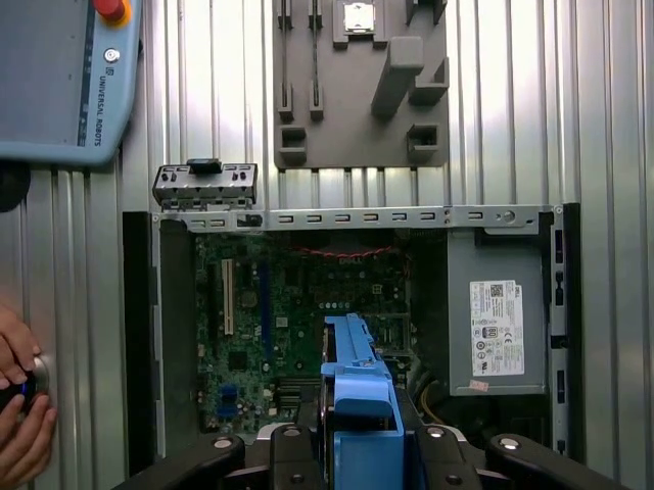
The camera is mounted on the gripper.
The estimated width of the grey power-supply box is 0.078 meters.
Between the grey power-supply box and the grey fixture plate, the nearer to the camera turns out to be the grey power-supply box.
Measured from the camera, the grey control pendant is 0.456 meters away.
